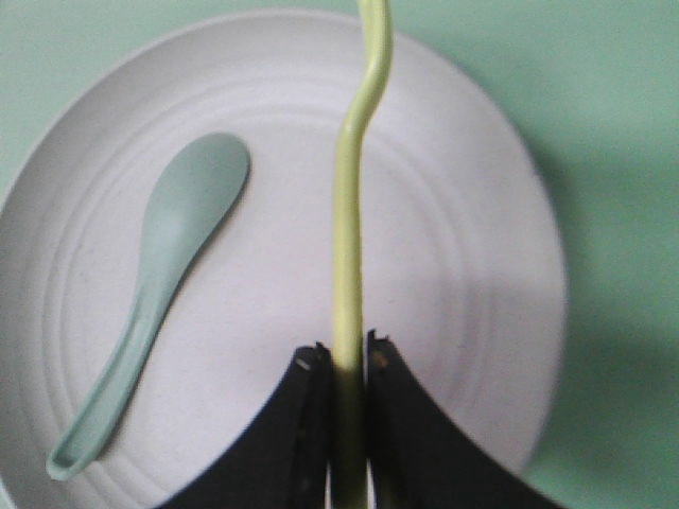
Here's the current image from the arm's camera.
**Question:** Do you think the point at (263,268) or the point at (84,52) is closer to the camera?
**Answer:** point at (263,268)

**Question:** Seen from the camera, which is farther off, the point at (559,321) or the point at (278,124)?
**Answer:** point at (278,124)

**Question:** If I'm looking through this camera, how far away is the point at (553,76) in centimetres? No need to be exact.
**Answer:** 22

**Question:** The point at (275,369) or the point at (386,443): which one is farther away from the camera?
**Answer:** point at (275,369)

